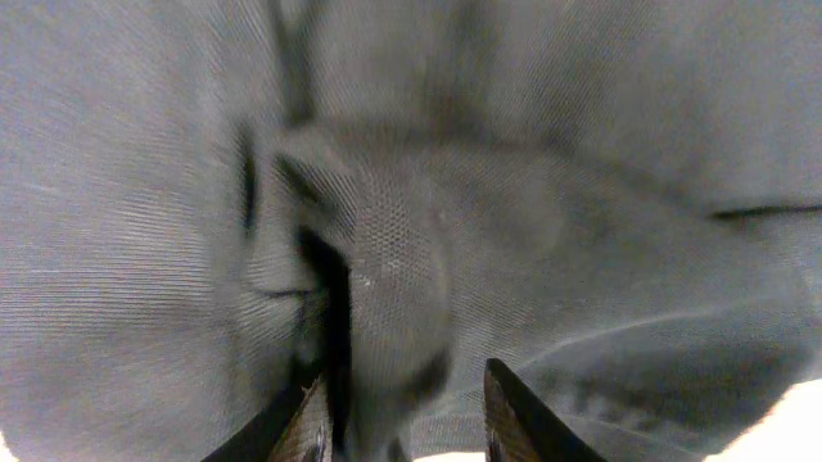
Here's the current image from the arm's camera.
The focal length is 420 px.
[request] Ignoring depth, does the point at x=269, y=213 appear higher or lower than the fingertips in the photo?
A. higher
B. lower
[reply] A
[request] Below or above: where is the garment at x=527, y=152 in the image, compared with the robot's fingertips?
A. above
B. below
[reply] A
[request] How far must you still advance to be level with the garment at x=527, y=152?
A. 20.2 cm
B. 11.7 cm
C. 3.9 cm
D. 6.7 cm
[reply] C
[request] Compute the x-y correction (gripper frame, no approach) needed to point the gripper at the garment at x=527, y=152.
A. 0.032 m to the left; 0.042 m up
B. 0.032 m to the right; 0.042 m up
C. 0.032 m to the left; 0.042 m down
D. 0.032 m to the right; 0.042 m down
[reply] B
